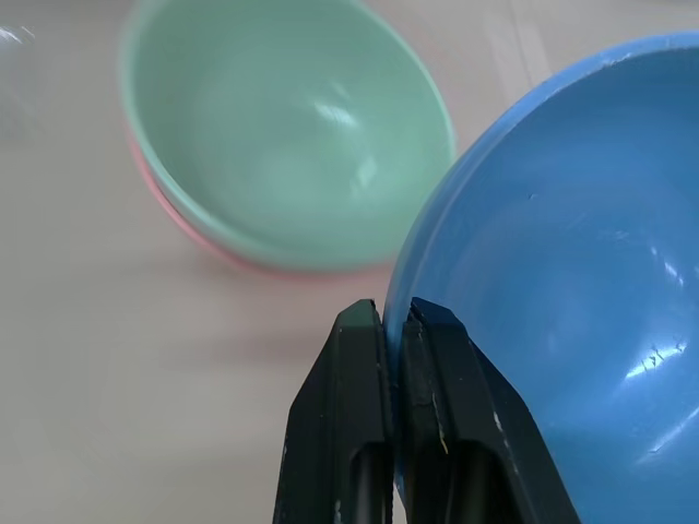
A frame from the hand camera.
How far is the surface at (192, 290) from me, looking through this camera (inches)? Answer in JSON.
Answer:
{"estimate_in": 8.3}
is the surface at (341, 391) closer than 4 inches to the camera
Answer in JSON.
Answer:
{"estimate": true}
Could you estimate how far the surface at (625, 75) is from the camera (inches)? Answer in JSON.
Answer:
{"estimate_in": 3.3}
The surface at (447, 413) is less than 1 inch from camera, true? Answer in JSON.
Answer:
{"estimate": false}
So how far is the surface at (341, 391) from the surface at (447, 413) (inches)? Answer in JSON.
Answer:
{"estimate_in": 0.6}
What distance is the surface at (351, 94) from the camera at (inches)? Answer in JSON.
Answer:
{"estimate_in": 8.7}
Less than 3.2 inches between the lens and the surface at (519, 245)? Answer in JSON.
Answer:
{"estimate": false}
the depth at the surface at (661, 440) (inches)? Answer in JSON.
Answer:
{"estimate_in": 5.4}
